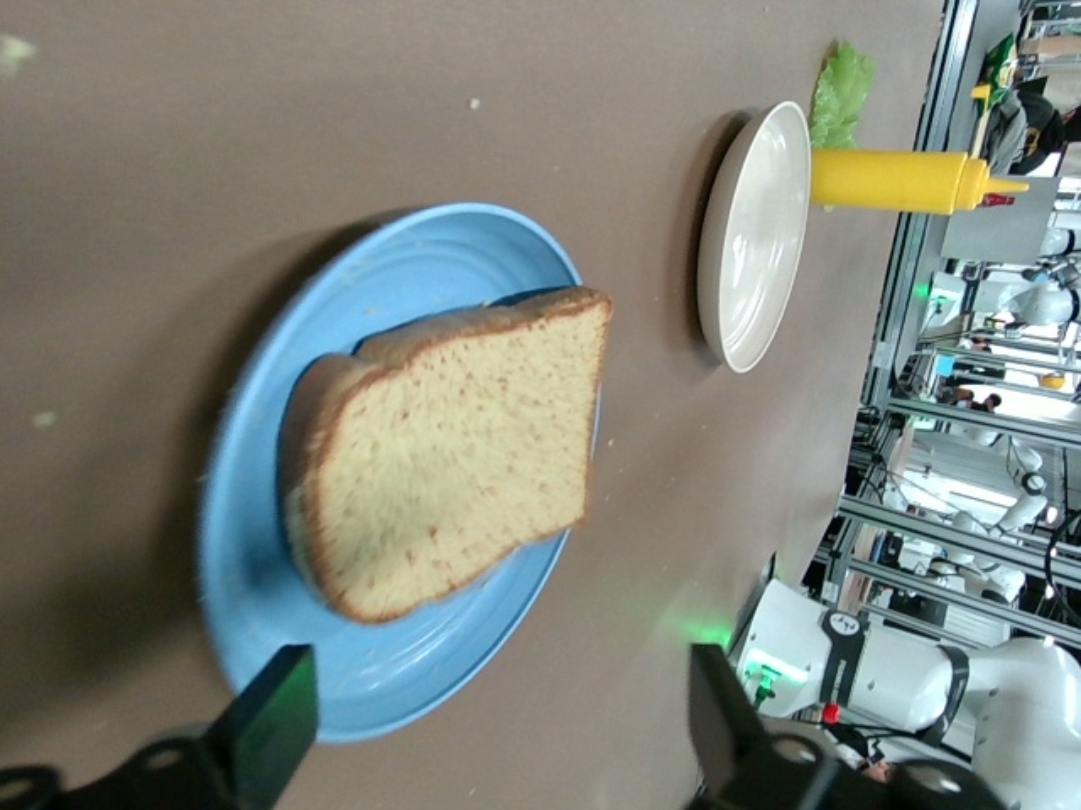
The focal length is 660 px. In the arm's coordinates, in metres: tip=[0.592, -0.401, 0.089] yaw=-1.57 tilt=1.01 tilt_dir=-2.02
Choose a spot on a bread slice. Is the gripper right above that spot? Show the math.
Bread slice: at (436, 446)
Spot straight below the gripper: (315, 557)
Gap right in the image ≈ 0.056 m
Gap up in the image ≈ 0.013 m
Image right, in the arm's axes = (cos(yaw), sin(yaw)) = (cos(-1.57), sin(-1.57)) = (0.001, -1.000)
Image up, in the arm's axes = (-sin(yaw), cos(yaw)) = (1.000, 0.001)
Move = gap right · image right + gap up · image up = 0.056 · (0.001, -1.000) + 0.013 · (1.000, 0.001) = (0.013, -0.056) m
Target = tip + move = (0.592, -0.401) + (0.013, -0.056) = (0.605, -0.457) m
Length of the move = √(0.013² + (-0.056)²) = 0.057 m
Lined up (within 0.02 m)? 0.057 ≥ 0.02, so no
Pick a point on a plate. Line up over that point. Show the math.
Plate: at (760, 198)
Spot straight below the gripper: (315, 557)
Gap right in the image ≈ 0.418 m
Gap up in the image ≈ 0.052 m
Image right, in the arm's axes = (cos(yaw), sin(yaw)) = (cos(-1.57), sin(-1.57)) = (0.001, -1.000)
Image up, in the arm's axes = (-sin(yaw), cos(yaw)) = (1.000, 0.001)
Move = gap right · image right + gap up · image up = 0.418 · (0.001, -1.000) + 0.052 · (1.000, 0.001) = (0.052, -0.418) m
Target = tip + move = (0.592, -0.401) + (0.052, -0.418) = (0.644, -0.819) m
Length of the move = √(0.052² + (-0.418)²) = 0.421 m
Lined up already (within 0.02 m)? 0.421 ≥ 0.02, so no
